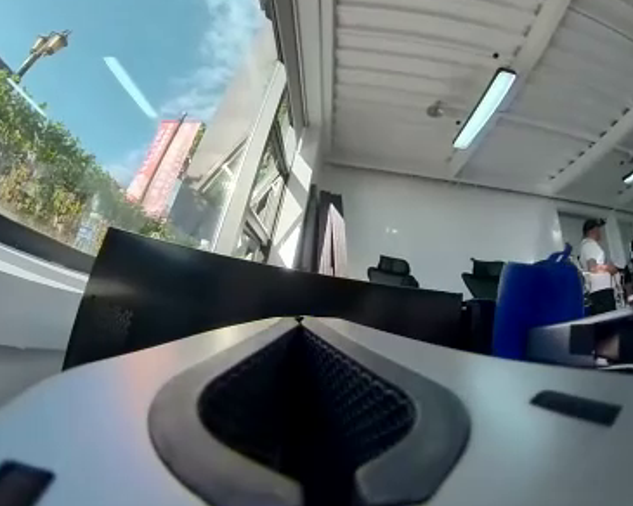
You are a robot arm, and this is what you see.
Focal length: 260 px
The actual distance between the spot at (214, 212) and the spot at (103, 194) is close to 3 feet.
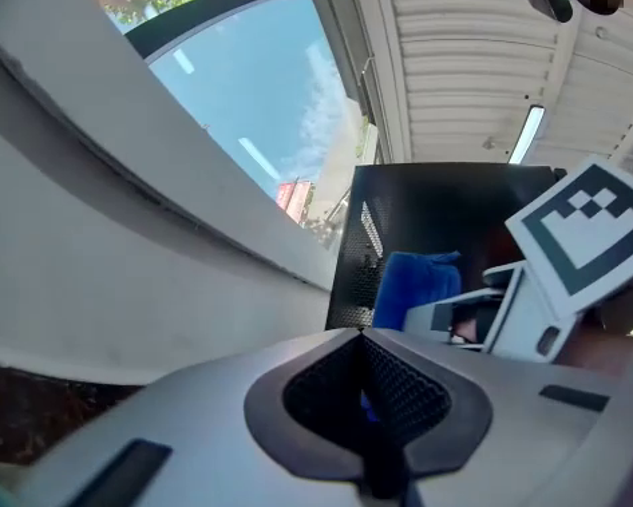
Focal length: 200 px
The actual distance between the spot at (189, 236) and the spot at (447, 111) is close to 10 feet.
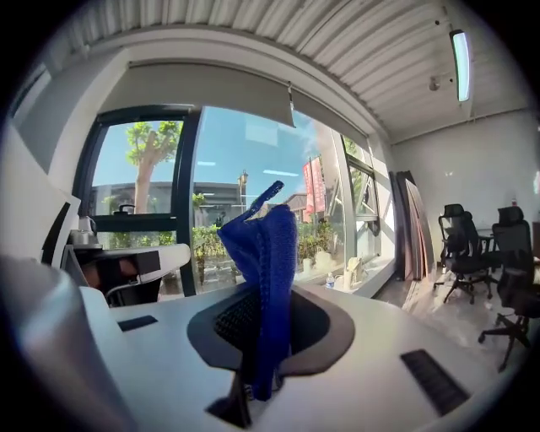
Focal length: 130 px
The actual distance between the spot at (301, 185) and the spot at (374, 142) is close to 6 feet.
